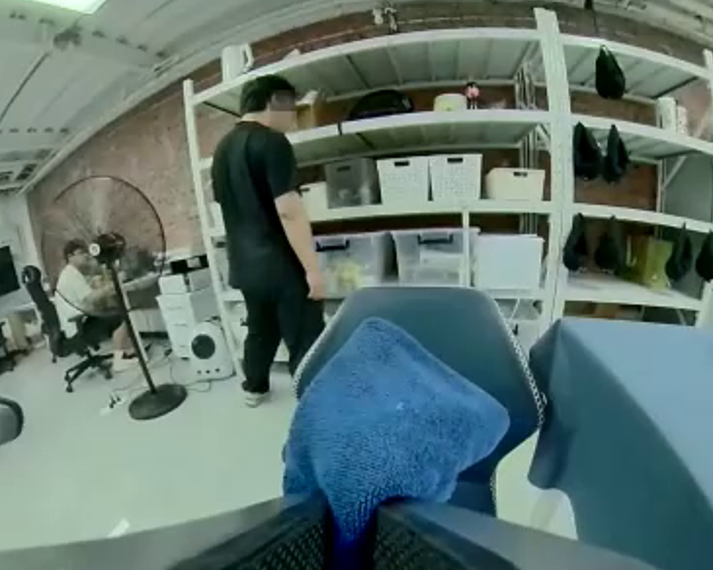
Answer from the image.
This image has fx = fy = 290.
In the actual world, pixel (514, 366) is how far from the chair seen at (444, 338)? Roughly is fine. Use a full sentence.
Pixel (514, 366) and the chair seen at (444, 338) are 13 centimeters apart.
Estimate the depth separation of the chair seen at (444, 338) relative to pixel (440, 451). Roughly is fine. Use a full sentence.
The depth of the chair seen at (444, 338) minus the depth of pixel (440, 451) comes out to 41 centimeters.
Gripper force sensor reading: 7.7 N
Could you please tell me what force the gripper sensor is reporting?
7.7 N
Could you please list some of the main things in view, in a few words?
Shelves, bins, fan, chairs, cloth, two people
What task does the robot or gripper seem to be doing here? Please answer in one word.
Handling
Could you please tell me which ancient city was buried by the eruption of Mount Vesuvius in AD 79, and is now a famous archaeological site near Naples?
Pompeii
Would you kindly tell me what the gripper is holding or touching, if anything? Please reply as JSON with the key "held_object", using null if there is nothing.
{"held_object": "blue cloth"}
